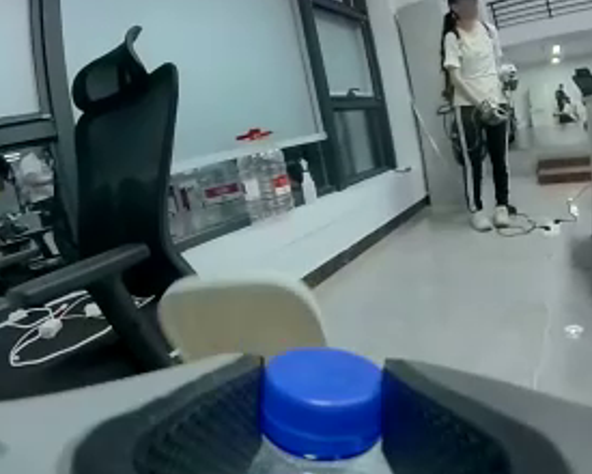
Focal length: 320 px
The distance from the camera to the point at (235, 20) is 170.6 centimetres.
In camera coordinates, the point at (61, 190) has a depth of 113.6 centimetres.
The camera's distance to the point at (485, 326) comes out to 105.3 centimetres.
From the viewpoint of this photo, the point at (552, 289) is 110.1 centimetres away.
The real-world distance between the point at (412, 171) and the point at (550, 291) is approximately 175.9 centimetres.
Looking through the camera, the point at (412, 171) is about 266.0 centimetres away.
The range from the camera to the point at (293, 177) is 208.8 centimetres.
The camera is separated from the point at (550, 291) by 109.8 centimetres.
